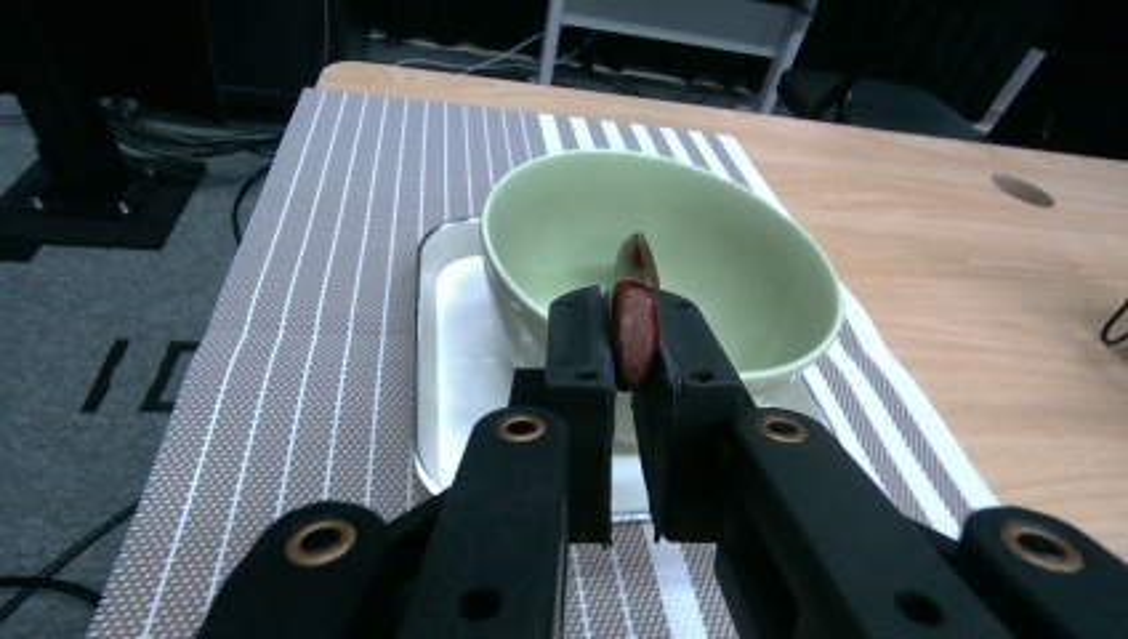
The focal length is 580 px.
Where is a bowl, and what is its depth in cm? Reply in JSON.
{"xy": [740, 259], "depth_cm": 23.4}
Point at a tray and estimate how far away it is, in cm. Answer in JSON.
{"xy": [464, 371], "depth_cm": 22.3}
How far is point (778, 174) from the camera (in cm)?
40.8
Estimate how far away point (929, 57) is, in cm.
186.8
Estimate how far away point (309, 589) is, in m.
0.050
